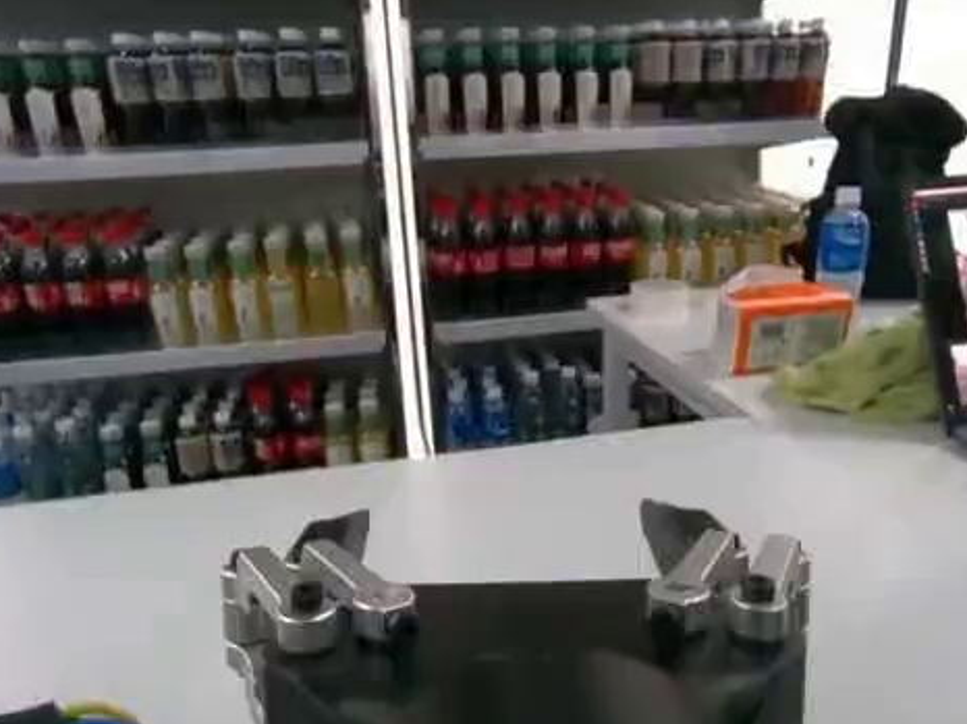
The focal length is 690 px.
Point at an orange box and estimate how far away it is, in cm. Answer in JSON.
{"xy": [783, 318], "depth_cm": 83.2}
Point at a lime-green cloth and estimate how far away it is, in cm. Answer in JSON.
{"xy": [870, 380], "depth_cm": 70.7}
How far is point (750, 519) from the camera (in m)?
0.530
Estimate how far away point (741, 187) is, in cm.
163.6
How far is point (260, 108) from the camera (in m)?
1.272
